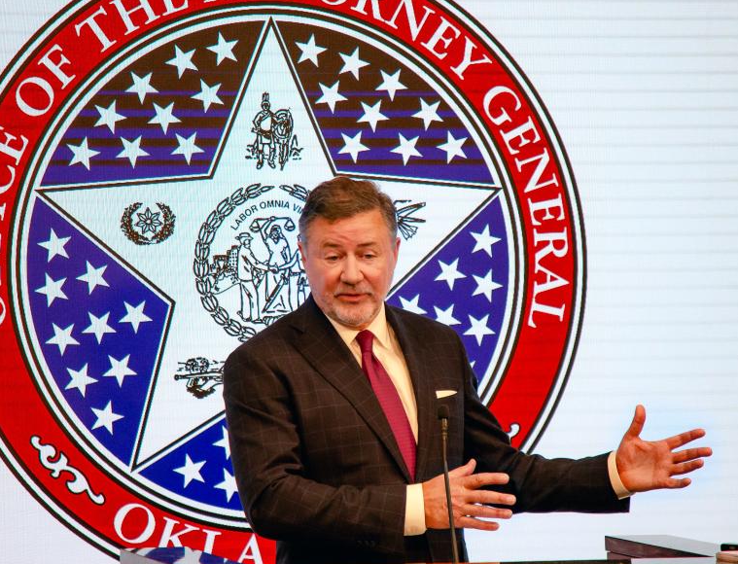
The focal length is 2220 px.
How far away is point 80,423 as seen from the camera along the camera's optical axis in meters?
7.02

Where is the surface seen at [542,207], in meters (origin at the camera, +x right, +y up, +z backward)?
(0.58, 0.25, -7.45)

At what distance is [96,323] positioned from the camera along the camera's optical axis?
7.07 m

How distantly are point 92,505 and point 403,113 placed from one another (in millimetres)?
1656

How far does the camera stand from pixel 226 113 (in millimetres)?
7202

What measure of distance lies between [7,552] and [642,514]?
2.10m

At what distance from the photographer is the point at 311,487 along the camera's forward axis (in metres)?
4.30

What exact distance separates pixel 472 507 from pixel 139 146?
329 cm

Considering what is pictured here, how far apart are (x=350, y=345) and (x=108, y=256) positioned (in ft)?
7.04

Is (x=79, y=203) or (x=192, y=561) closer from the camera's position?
(x=192, y=561)

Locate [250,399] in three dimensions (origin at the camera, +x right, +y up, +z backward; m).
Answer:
(-0.25, -0.25, -4.71)

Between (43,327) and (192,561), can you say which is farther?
(43,327)

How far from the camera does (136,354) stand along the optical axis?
7076 millimetres

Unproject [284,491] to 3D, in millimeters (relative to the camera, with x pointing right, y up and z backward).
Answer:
(-165, -408, -4310)

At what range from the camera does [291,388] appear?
4.77 metres

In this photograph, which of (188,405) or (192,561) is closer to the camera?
(192,561)

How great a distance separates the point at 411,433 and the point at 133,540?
2272mm

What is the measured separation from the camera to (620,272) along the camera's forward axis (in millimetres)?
7460

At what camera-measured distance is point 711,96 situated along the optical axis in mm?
7661

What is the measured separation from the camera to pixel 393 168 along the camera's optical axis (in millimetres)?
7319

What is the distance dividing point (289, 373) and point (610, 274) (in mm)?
2840
